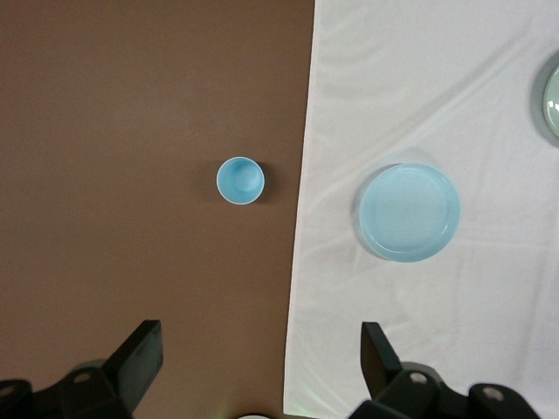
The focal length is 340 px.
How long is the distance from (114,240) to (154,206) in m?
0.105

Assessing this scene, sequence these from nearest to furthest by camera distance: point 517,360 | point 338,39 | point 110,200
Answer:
point 338,39 < point 110,200 < point 517,360

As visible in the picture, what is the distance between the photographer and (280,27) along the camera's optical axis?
58.1 cm

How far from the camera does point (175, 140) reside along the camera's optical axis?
617mm

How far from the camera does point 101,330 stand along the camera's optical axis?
68.2 centimetres

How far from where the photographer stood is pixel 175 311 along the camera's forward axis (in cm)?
67.3

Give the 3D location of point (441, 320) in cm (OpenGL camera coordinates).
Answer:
(31.6, -21.4, -66.8)

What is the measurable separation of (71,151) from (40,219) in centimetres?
14.8

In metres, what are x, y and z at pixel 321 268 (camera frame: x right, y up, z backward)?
(0.076, -0.106, -0.653)

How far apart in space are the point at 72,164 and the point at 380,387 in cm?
67.8

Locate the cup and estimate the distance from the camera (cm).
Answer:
(241,179), 62.1 cm

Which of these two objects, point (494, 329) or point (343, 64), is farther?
point (494, 329)

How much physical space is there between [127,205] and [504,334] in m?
0.781

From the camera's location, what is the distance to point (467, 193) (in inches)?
24.58

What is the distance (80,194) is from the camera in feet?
2.084

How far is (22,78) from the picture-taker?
601mm

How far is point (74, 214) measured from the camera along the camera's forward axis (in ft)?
2.106

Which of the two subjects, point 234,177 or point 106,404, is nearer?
point 106,404
